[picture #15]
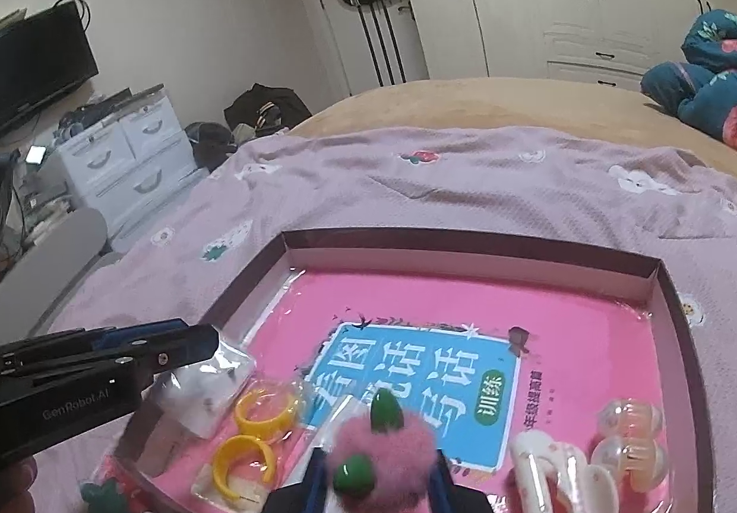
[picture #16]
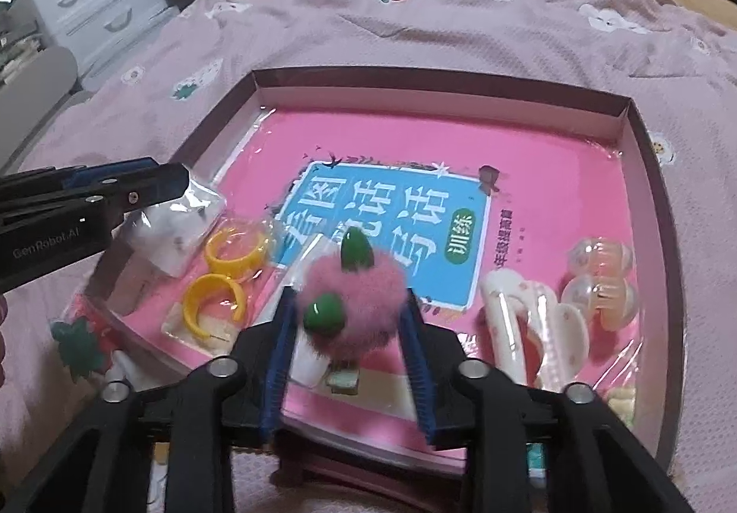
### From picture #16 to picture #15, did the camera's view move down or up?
Up

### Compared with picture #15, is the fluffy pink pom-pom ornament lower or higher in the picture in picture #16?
Higher

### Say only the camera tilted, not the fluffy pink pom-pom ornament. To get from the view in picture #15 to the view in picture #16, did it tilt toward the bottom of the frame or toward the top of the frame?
Toward the bottom of the frame

